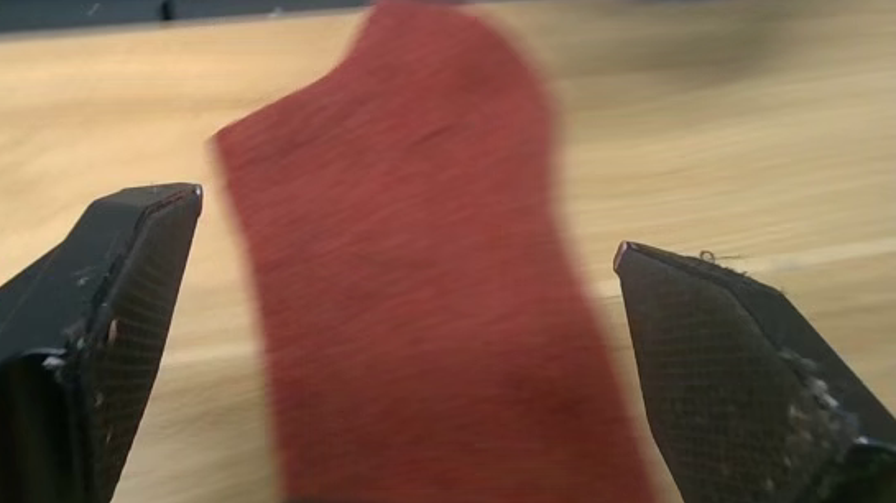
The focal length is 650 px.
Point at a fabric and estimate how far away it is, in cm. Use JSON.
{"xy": [441, 380], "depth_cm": 14.2}
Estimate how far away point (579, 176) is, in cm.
18.8
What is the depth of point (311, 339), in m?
0.149
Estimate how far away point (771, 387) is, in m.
0.069
